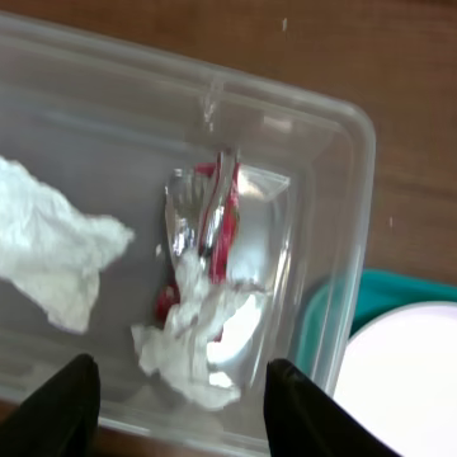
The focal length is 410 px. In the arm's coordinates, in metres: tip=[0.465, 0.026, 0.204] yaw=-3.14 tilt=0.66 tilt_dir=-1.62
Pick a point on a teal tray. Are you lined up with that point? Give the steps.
Teal tray: at (390, 291)
Going straight down, the gripper lands at: (171, 337)
Offset right in the image ≈ 0.157 m
Offset up in the image ≈ 0.031 m
Image right, in the arm's axes = (cos(yaw), sin(yaw)) = (cos(-3.14), sin(-3.14)) = (-1.000, -0.002)
Image up, in the arm's axes = (-sin(yaw), cos(yaw)) = (0.002, -1.000)
Move = offset right * image right + offset up * image up = 0.157 * (-1.000, -0.002) + 0.031 * (0.002, -1.000) = (-0.157, -0.031) m
Goal = tip + move = (0.465, 0.026) + (-0.157, -0.031) = (0.308, -0.005) m
Length of the move = sqrt((-0.157)^2 + (-0.031)^2) = 0.160 m
Lined up (within 0.02 m)? 0.160 >= 0.02, so no
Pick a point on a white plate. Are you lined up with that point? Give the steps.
White plate: at (455, 387)
Going straight down, the gripper lands at: (171, 337)
Offset right in the image ≈ 0.202 m
Offset up in the image ≈ -0.036 m
Image right, in the arm's axes = (cos(yaw), sin(yaw)) = (cos(-3.14), sin(-3.14)) = (-1.000, -0.002)
Image up, in the arm's axes = (-sin(yaw), cos(yaw)) = (0.002, -1.000)
Move = offset right * image right + offset up * image up = 0.202 * (-1.000, -0.002) + (-0.036) * (0.002, -1.000) = (-0.202, 0.036) m
Goal = tip + move = (0.465, 0.026) + (-0.202, 0.036) = (0.263, 0.062) m
Length of the move = sqrt((-0.202)^2 + 0.036^2) = 0.205 m
Lined up (within 0.02 m)? 0.205 >= 0.02, so no
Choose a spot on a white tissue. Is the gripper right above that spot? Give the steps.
White tissue: at (46, 246)
Going straight down, the gripper lands at: (171, 337)
Offset right in the image ≈ -0.086 m
Offset up in the image ≈ 0.057 m
Image right, in the arm's axes = (cos(yaw), sin(yaw)) = (cos(-3.14), sin(-3.14)) = (-1.000, -0.002)
Image up, in the arm's axes = (-sin(yaw), cos(yaw)) = (0.002, -1.000)
Move = offset right * image right + offset up * image up = -0.086 * (-1.000, -0.002) + 0.057 * (0.002, -1.000) = (0.086, -0.057) m
Goal = tip + move = (0.465, 0.026) + (0.086, -0.057) = (0.551, -0.031) m
Length of the move = sqrt(0.086^2 + (-0.057)^2) = 0.103 m
Lined up (within 0.02 m)? 0.103 >= 0.02, so no
